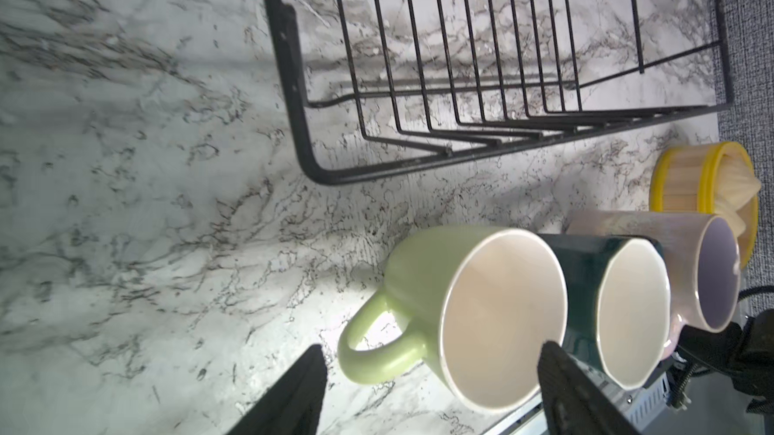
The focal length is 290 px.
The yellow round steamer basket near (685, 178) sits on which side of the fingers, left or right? Right
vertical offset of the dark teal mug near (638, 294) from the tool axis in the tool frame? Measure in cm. 6.5 cm down
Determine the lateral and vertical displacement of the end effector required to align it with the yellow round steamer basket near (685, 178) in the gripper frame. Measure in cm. 32.7 cm to the right; 6.6 cm down
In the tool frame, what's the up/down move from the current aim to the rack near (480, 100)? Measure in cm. 3.9 cm up
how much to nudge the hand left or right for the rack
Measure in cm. 4.7 cm to the right
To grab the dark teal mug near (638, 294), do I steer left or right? Right
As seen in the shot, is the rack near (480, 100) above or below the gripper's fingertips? Above
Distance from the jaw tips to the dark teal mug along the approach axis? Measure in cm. About 9.1 cm
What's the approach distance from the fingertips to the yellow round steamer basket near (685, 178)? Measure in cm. About 27.7 cm
